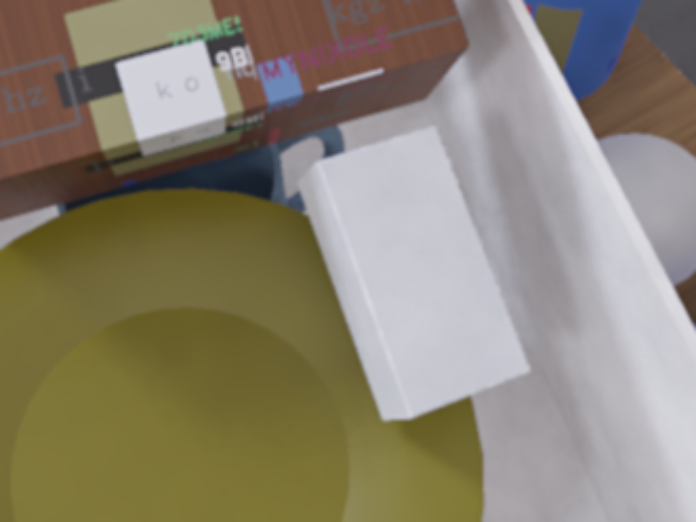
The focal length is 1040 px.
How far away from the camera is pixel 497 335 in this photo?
1.142 ft

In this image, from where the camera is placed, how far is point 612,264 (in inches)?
14.28

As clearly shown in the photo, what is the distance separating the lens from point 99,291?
37.9 centimetres

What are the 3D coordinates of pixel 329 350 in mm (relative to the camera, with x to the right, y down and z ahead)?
(-7, 32, 382)

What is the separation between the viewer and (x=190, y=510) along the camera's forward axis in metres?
0.352

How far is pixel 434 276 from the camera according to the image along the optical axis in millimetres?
345

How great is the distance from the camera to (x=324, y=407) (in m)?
0.375

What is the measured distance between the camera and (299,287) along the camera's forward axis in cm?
38.8

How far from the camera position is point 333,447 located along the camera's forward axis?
36.8 cm

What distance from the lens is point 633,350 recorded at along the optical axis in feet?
1.216
